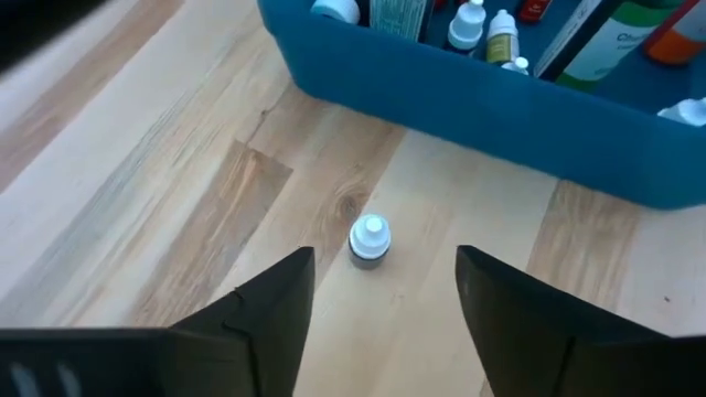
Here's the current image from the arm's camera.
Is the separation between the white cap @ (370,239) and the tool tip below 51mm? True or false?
true
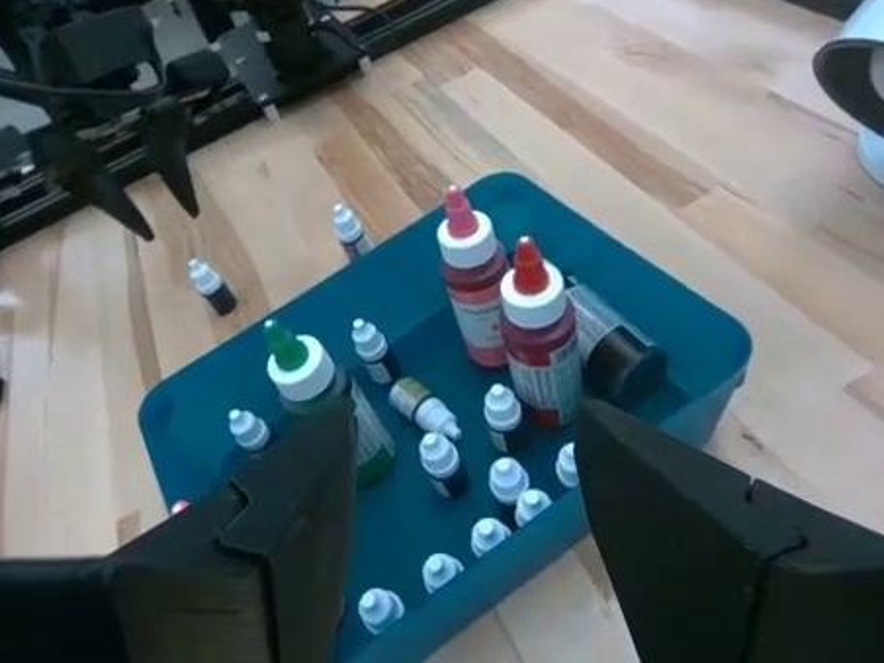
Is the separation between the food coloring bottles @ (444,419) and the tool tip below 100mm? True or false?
false
